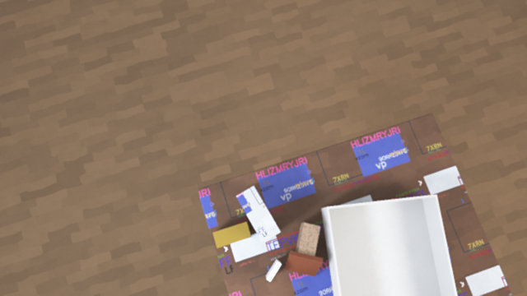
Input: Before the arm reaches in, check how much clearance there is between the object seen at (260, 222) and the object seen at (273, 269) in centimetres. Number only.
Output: 6.1
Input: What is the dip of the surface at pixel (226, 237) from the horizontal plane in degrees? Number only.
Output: 0
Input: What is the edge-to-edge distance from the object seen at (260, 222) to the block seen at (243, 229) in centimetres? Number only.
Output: 1.0
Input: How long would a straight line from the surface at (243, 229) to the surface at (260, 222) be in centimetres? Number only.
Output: 7.3
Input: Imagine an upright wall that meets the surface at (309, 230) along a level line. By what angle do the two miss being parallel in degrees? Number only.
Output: 90
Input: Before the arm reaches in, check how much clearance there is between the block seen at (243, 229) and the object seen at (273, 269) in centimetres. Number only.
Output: 9.2
